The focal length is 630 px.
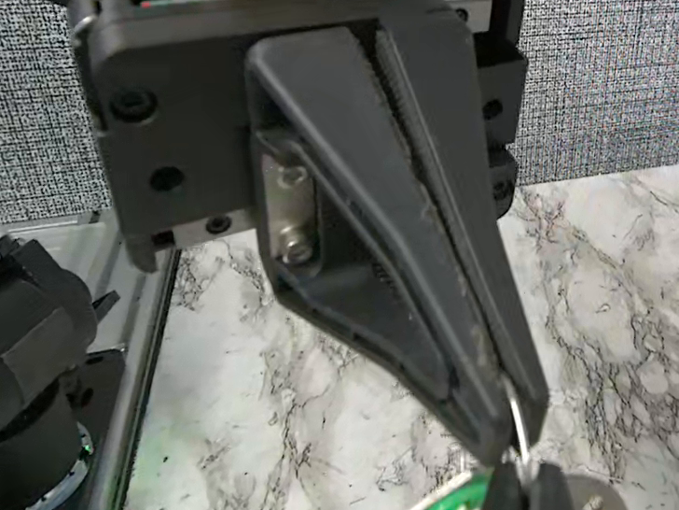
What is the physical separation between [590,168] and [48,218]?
617 mm

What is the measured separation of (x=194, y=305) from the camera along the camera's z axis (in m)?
0.613

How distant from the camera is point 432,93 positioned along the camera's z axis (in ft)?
0.422

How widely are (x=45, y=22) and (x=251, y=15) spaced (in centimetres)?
61.0

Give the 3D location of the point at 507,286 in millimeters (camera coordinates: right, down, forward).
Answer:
(31, 6, 115)

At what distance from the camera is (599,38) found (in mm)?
684

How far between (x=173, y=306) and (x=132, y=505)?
0.581ft

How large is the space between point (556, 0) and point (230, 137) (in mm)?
624

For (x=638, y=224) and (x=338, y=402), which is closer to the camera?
(x=338, y=402)

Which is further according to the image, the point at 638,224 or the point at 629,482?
the point at 638,224

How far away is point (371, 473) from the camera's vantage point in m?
0.454

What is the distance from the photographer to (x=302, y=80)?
12.5 cm

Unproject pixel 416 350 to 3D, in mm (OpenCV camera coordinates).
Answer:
(15, 17, 127)

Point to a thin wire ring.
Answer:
[518,418]

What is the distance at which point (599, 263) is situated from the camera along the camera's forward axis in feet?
1.908

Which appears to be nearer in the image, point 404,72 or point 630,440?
point 404,72

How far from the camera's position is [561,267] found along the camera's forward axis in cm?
58.3

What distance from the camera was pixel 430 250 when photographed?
0.112m
